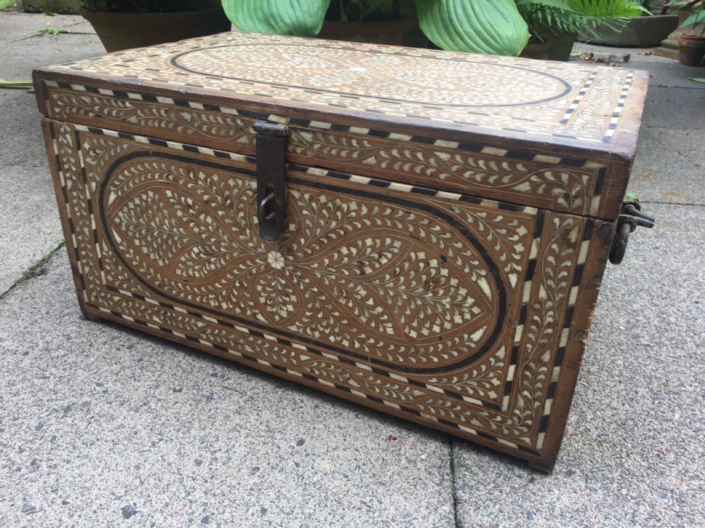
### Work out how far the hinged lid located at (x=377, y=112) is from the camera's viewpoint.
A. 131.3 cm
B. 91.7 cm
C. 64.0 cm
C.

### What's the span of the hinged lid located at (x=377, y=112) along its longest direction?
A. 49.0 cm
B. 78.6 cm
A.

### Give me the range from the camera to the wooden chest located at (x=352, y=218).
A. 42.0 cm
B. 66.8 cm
B.

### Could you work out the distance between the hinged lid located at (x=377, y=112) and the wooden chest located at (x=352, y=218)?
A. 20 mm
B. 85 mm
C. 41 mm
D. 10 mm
B.

